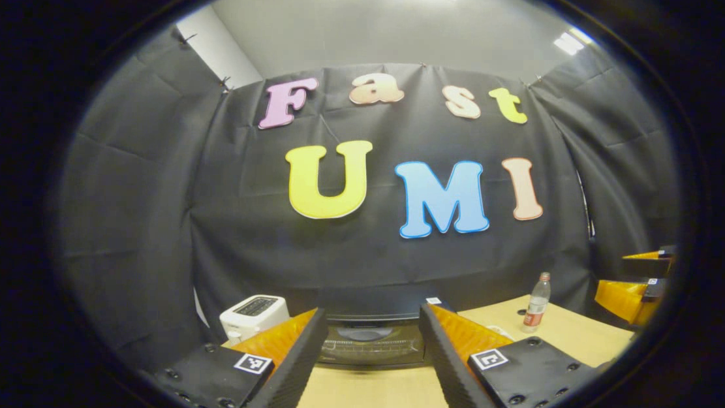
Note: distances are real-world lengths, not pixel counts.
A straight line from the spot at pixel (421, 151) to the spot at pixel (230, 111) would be 111 centimetres long.
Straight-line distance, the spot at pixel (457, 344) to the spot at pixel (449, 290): 70 centimetres.
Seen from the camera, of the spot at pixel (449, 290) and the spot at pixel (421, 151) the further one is the spot at pixel (421, 151).
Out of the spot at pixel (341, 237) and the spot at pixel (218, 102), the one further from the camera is the spot at pixel (218, 102).
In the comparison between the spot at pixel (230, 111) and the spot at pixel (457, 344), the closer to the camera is the spot at pixel (457, 344).
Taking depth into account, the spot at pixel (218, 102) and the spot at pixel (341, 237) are 126 centimetres apart.
